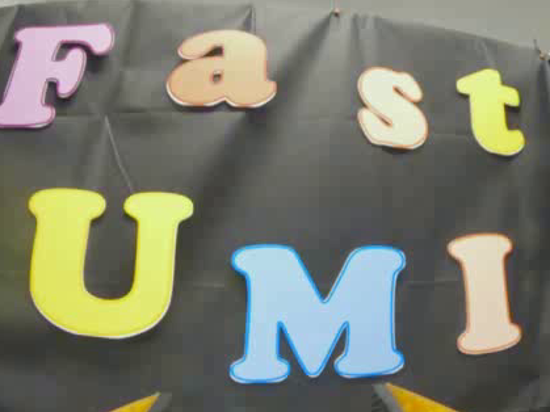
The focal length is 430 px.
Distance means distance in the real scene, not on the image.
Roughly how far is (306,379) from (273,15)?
3.461 ft

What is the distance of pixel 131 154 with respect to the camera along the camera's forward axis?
0.880 meters

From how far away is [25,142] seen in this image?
0.835 m

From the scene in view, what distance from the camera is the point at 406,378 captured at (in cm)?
80.3

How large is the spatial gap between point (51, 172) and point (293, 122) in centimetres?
56.8

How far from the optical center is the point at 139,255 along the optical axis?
0.800 meters

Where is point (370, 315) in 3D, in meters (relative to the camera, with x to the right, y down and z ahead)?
(0.203, 0.264, 0.845)

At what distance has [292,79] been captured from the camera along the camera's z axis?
3.282ft

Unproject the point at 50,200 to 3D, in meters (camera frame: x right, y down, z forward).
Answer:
(-0.476, -0.014, 0.801)

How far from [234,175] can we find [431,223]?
47.0 centimetres

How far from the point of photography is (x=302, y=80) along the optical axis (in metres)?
1.005

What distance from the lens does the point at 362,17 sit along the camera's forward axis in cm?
112.3

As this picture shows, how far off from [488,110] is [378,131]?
37.8cm

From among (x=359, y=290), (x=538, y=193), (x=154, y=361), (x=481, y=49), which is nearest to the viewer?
(x=154, y=361)

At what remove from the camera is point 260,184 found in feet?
2.977

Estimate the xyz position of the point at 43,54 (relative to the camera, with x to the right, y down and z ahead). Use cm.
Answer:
(-60.6, -45.3, 91.6)

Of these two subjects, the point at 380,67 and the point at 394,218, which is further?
the point at 380,67

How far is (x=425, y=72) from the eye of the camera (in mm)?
1078

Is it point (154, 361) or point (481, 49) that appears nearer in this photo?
point (154, 361)

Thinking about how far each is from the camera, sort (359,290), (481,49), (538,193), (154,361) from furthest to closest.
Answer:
(481,49) → (538,193) → (359,290) → (154,361)

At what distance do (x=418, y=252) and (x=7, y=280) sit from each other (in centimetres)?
89.2

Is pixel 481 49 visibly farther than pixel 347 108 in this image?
Yes

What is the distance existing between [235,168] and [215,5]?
58.3cm
